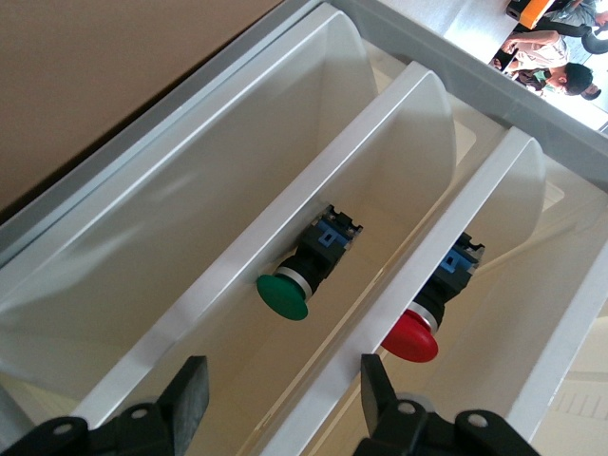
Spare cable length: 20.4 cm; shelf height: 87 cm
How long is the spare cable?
20.4 cm
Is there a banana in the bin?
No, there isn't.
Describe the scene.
A pale bin split by dividers into long compartments is seen from above, with two push buttons lying inside, one green-capped and one red-capped. Black gripper fingers reach in from the bottom edge. A brown surface is at the upper left, and people are visible at the upper right.
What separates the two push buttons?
A white divider
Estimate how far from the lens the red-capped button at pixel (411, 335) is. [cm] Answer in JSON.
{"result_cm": 19.3}
